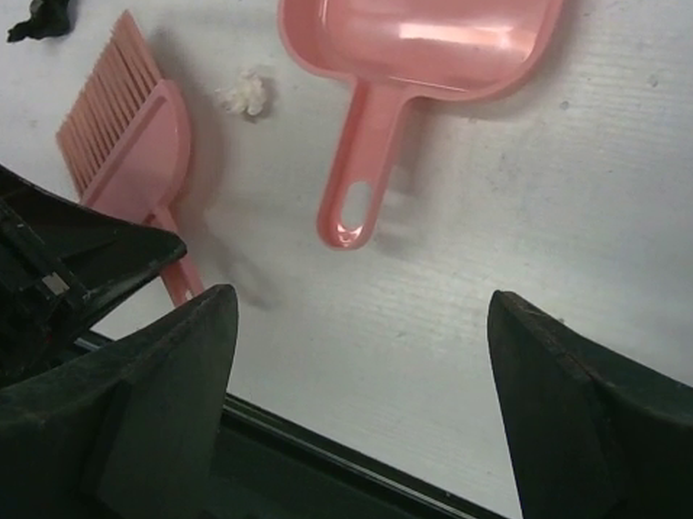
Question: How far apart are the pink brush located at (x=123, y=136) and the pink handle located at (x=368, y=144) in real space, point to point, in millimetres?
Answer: ~161mm

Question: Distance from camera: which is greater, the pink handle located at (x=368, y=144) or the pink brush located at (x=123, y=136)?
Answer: the pink brush

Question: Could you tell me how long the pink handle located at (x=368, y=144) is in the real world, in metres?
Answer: ~0.082m

